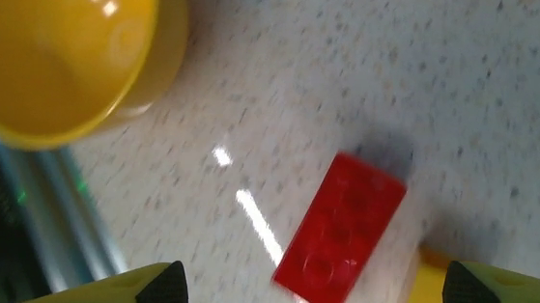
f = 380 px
Prompt: In the image from the wrist camera, what shift lines the gripper up on the yellow bowl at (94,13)? Reply in plain English.
Response: Jog 11.5 cm left and 4.5 cm up.

Prompt: Relative to the hand, does the long red lego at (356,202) fall on the left or right? Reply in plain English.
Response: From what I can see, right.

Prompt: If we only count the gripper's forward direction, how far is the yellow bowl from the fingertips? Reply in plain English.
Response: About 13.7 cm, forward only.

Prompt: Tell me how much farther the gripper must advance to line up with the long red lego. Reply in plain English.
Response: Around 5.8 cm forward.

